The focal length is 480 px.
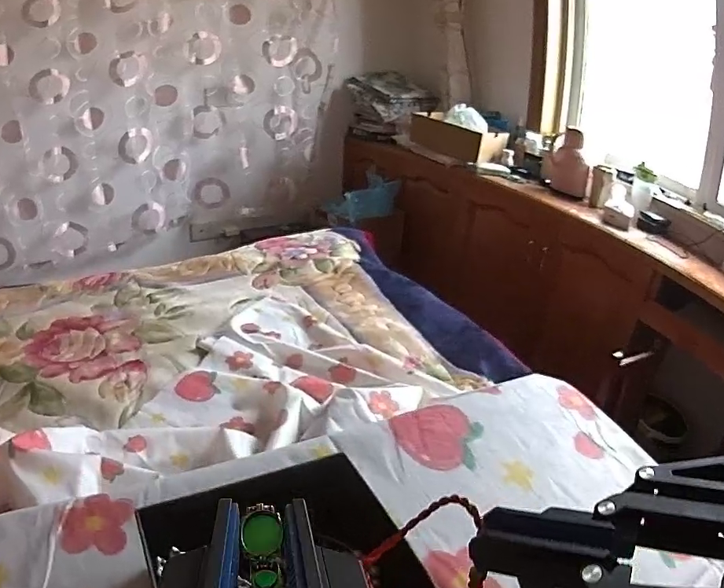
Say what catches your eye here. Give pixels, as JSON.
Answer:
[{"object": "red braided cord", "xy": [437, 510]}]

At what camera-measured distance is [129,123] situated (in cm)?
166.2

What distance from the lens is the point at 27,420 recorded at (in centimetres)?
65.5

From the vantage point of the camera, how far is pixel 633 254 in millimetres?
1214

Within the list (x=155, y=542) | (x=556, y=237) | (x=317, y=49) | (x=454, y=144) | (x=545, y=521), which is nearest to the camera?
(x=545, y=521)

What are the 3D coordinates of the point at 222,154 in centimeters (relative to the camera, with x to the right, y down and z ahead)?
(-55.7, -60.5, 192.7)

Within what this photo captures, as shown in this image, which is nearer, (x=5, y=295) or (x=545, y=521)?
(x=545, y=521)

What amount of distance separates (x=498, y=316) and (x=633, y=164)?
0.830 m

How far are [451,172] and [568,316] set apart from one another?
0.671 meters

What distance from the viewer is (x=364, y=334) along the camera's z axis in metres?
1.023

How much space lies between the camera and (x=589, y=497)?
33.9 centimetres

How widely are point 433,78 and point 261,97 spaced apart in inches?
31.45

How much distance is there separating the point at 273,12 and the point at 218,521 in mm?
2119

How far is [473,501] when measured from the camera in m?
0.323

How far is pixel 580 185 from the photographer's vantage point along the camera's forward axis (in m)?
1.565

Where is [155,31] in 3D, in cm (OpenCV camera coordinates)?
(-71.6, -106.8, 156.3)

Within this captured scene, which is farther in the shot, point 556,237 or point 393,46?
point 393,46

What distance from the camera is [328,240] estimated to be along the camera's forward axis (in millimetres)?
1408
